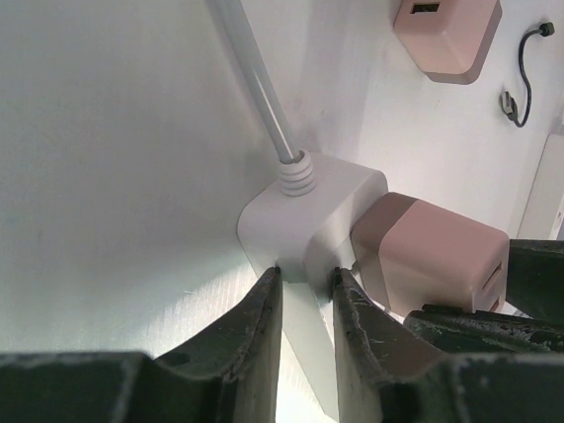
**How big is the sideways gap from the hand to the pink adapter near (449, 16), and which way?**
5.7 centimeters to the right

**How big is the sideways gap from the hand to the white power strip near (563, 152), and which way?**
26.3 centimeters to the right

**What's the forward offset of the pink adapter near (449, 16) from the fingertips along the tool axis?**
8.9 centimeters

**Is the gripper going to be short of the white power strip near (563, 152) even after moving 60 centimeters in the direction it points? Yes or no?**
No

